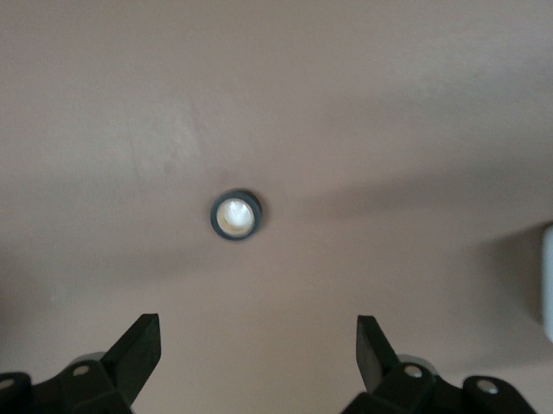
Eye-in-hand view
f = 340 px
Estimate how far from the lens the spot at (424, 332) is. Answer: 388 mm
In this picture, how far from the camera is the spot at (409, 266)? Answer: 368 mm
Say whether the spot at (240, 206) is located less than 770 mm from the camera that shot this. Answer: yes
the depth at the spot at (274, 354)? Answer: 407 mm
